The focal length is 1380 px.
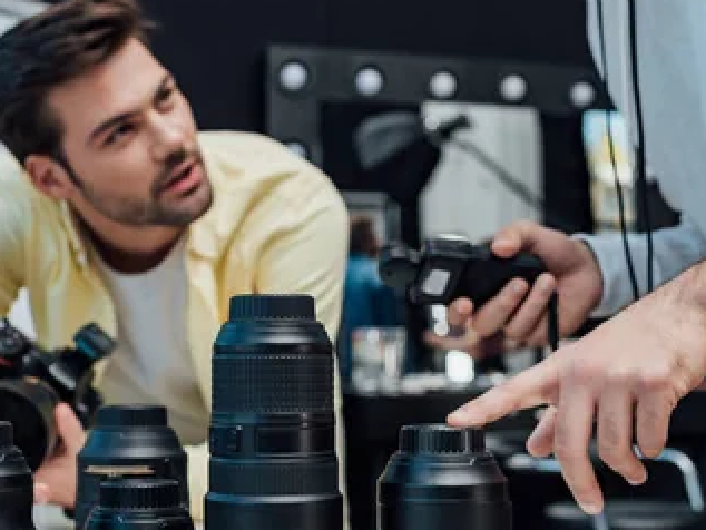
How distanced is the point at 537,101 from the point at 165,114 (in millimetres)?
1960

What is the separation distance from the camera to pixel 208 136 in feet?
7.48

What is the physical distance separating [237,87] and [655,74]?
7.58ft

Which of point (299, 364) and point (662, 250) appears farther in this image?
point (662, 250)

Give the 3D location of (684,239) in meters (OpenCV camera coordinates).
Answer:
(0.32, -0.02, 1.36)

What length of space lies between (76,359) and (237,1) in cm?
220

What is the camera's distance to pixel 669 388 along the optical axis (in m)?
0.79

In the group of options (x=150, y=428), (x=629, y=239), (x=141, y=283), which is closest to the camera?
(x=150, y=428)

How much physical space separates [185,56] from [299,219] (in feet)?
5.29

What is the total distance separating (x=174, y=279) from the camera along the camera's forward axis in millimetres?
1971

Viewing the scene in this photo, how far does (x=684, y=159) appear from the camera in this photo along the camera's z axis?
1270 millimetres

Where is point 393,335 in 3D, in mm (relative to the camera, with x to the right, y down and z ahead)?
(99, 174, 3421)

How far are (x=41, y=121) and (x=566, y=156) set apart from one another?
2105 millimetres

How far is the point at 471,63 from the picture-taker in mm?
3764

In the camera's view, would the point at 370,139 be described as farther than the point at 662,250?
Yes

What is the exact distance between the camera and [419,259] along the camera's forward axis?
114 centimetres

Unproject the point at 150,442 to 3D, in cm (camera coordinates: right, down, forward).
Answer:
(-15, 13, 99)

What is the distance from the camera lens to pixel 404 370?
3.51 m

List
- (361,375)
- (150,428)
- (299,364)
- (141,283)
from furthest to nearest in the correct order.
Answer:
1. (361,375)
2. (141,283)
3. (150,428)
4. (299,364)

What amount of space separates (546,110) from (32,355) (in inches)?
104

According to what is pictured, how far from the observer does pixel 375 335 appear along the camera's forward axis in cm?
339

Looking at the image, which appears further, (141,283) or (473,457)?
(141,283)

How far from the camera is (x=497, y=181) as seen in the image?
3809mm
